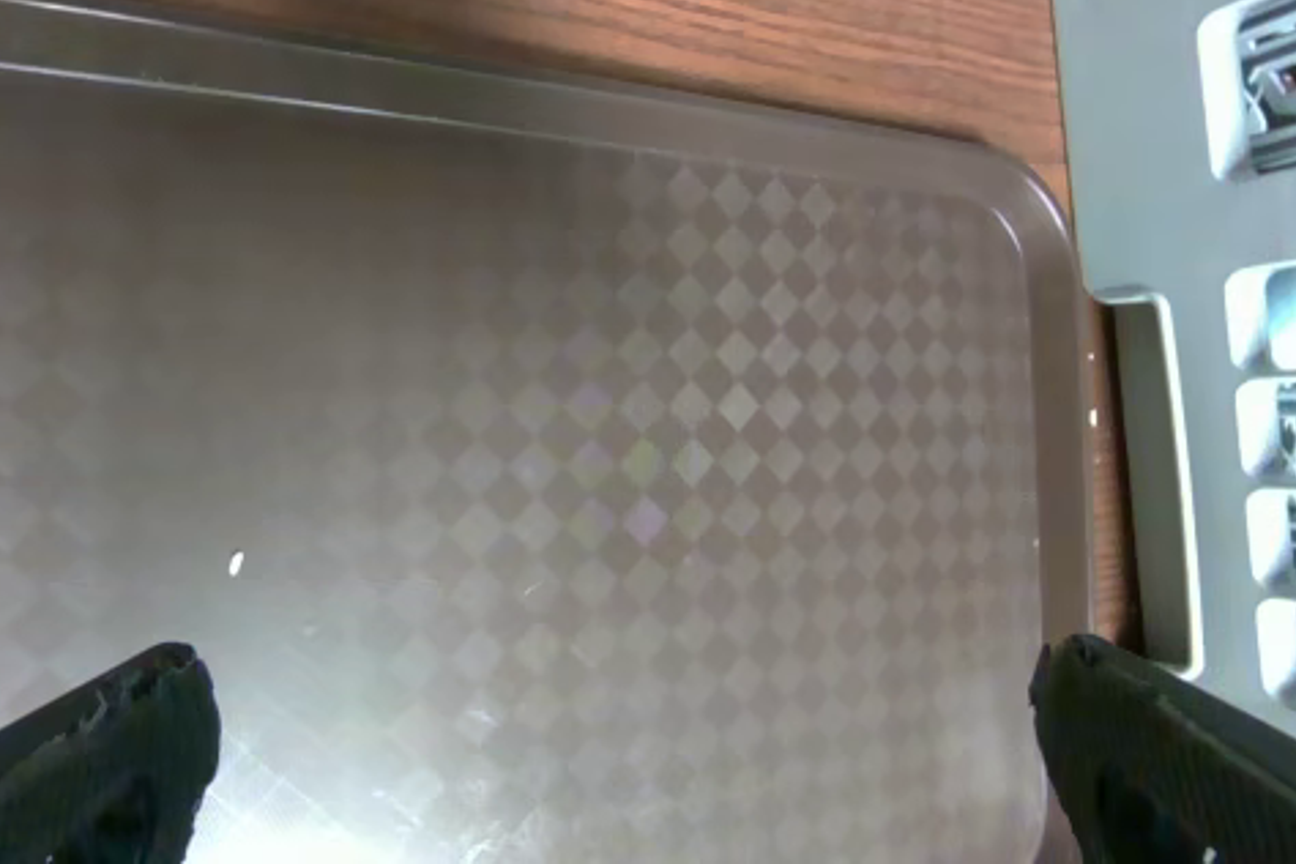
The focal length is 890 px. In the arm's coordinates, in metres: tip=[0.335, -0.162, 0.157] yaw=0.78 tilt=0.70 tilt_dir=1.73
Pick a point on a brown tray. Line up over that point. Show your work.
Brown tray: at (561, 362)
Going straight down, the gripper lands at: (349, 545)
Offset right in the image ~ 0.060 m
Offset up in the image ~ 0.053 m
Image right, in the arm's axes = (cos(yaw), sin(yaw)) = (cos(0.78), sin(0.78)) = (0.711, 0.703)
Image up, in the arm's axes = (-sin(yaw), cos(yaw)) = (-0.703, 0.711)
Move = offset right * image right + offset up * image up = 0.060 * (0.711, 0.703) + 0.053 * (-0.703, 0.711) = (0.005, 0.080) m
Target = tip + move = (0.335, -0.162) + (0.005, 0.080) = (0.340, -0.082) m
Length of the move = sqrt(0.005**2 + 0.080**2) = 0.080 m
Lined up before moving (within 0.02 m)? 0.080 >= 0.02, so no
